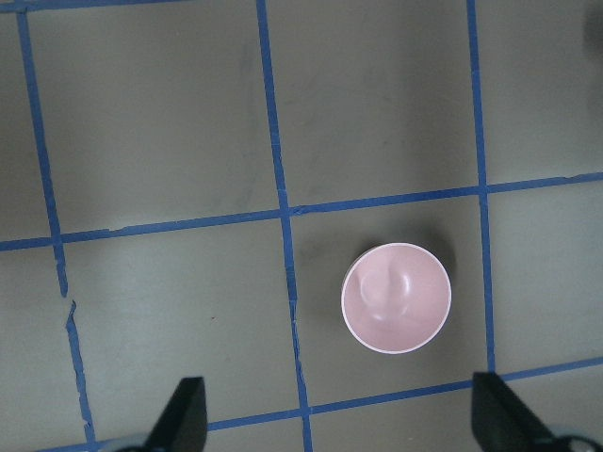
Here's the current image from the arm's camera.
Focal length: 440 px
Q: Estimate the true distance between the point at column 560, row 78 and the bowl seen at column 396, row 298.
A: About 32.1 centimetres
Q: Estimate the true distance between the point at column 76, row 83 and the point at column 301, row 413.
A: About 43.9 centimetres
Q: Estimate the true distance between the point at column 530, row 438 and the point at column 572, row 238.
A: About 50.5 centimetres
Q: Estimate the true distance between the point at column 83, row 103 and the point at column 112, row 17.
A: About 9.3 centimetres
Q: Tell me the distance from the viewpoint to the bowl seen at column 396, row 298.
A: About 51.1 centimetres
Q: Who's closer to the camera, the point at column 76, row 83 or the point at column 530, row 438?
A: The point at column 530, row 438
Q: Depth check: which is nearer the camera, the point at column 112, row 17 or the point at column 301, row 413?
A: The point at column 112, row 17
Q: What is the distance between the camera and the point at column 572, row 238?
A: About 53.4 centimetres
